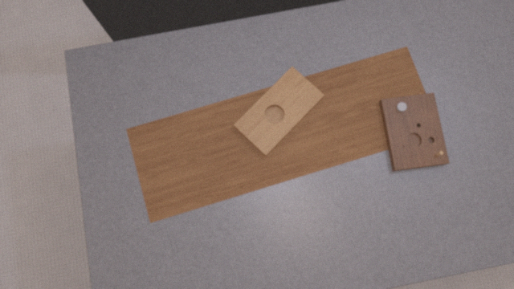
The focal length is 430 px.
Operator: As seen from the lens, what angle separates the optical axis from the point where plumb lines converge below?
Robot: 11 deg
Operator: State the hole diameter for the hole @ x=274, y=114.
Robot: 1.8 in
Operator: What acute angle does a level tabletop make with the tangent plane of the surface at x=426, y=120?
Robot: 0 deg
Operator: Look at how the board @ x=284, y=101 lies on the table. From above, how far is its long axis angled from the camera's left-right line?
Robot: 46 deg
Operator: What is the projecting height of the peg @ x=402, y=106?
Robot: 0.3 in
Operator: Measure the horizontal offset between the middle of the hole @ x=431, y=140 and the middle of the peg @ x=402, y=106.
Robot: 3.9 in
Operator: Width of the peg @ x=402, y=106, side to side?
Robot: 0.8 in
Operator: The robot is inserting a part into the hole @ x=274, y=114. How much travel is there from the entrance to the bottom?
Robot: 0.6 in
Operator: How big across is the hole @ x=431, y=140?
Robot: 0.6 in
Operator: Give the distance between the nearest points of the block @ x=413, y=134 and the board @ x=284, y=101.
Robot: 5.1 in
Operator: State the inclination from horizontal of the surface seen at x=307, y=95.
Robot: 0 deg
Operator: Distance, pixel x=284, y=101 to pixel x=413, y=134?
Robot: 12.0 in
